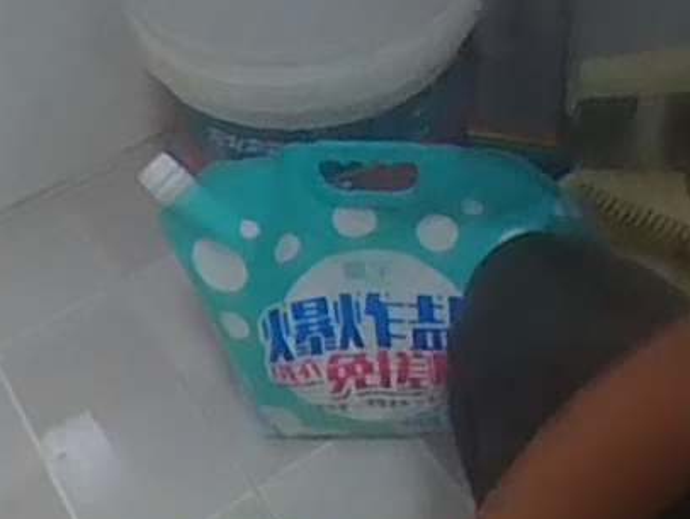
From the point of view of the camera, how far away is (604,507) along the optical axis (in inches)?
14.90

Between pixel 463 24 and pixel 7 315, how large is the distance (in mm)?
566

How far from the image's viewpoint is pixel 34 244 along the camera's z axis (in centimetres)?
105.7

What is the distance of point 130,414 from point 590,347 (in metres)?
0.593

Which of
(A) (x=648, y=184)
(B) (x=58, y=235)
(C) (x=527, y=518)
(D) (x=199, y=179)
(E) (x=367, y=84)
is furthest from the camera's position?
(B) (x=58, y=235)

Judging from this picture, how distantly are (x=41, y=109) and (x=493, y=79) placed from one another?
19.97 inches

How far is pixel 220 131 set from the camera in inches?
35.28

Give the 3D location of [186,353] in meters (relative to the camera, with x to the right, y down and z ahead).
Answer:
(-0.165, 0.097, 1.008)

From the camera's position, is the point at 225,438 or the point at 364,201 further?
the point at 225,438

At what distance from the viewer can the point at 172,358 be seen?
100.6cm

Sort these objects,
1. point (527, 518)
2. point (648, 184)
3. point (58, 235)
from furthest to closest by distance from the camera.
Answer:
point (58, 235) → point (648, 184) → point (527, 518)

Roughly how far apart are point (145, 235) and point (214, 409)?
0.718ft

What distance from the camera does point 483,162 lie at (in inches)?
27.42

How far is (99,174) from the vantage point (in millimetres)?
1066

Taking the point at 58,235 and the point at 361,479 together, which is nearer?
the point at 361,479

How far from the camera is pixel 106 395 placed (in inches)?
38.47

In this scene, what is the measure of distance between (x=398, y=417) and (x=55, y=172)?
47.8cm

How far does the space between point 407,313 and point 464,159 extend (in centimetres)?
14.3

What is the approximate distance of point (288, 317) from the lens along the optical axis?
2.531 ft

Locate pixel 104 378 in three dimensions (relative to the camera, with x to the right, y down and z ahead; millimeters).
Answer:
(-245, 121, 990)

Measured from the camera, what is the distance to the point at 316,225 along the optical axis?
739mm

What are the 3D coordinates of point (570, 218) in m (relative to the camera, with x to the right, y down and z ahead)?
(0.167, -0.030, 0.714)
